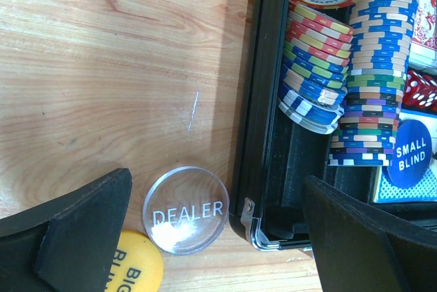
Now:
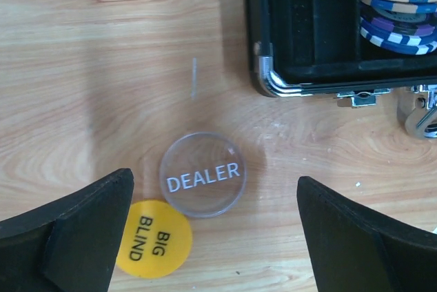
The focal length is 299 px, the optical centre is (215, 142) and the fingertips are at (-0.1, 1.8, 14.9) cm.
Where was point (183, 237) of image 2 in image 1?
[154, 275]
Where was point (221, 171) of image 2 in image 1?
[206, 208]
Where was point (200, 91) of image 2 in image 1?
[196, 125]
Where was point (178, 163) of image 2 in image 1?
[164, 196]
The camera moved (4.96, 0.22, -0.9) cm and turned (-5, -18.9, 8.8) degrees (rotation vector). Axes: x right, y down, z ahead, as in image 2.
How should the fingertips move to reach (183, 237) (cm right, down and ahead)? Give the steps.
Match in image 1: (154, 275)
Lens distortion: small
Without the rotation = (154, 275) rotated by (5, 18.9, -8.8) degrees = (272, 245)
Parallax in x = 272 - 183 = 89 px
Pixels from centre = 272 - 215 = 57 px
Depth = (focal length × move right - pixels from centre × move ahead) / parallax = (299 × 4.96 - 57 × (-0.9)) / 89 = (1483.04 - (-51.3)) / 89 = 1534.34 / 89 = 17.2 cm
Right of the camera = (x - centre x) × depth / focal length = (183 - 215) × 17.2 / 299 = -1.8 cm
Down from the camera = (y - centre y) × depth / focal length = (237 - 142) × 17.2 / 299 = 5.5 cm
From the fingertips = (right, down, depth) - fingertips = (-1.8, 5.5, 17.2) - (-0.1, 1.8, 14.9) = (-1.7, 3.7, 2.3) cm
Between the fingers? no
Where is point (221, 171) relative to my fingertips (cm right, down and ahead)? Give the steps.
Match in image 1: (206, 208)
Lens distortion: small
Without the rotation = (206, 208) rotated by (5, 18.9, -8.8) degrees = (315, 176)
Parallax in x = 315 - 221 = 94 px
Pixels from centre = 315 - 215 = 100 px
Depth = (focal length × move right - pixels from centre × move ahead) / parallax = (299 × 4.96 - 100 × (-0.9)) / 94 = (1483.04 - (-90)) / 94 = 1573.04 / 94 = 16.7 cm
Right of the camera = (x - centre x) × depth / focal length = (221 - 215) × 16.7 / 299 = 0.3 cm
Down from the camera = (y - centre y) × depth / focal length = (171 - 142) × 16.7 / 299 = 1.6 cm
From the fingertips = (right, down, depth) - fingertips = (0.3, 1.6, 16.7) - (-0.1, 1.8, 14.9) = (0.4, -0.2, 1.8) cm
Between the fingers? maybe
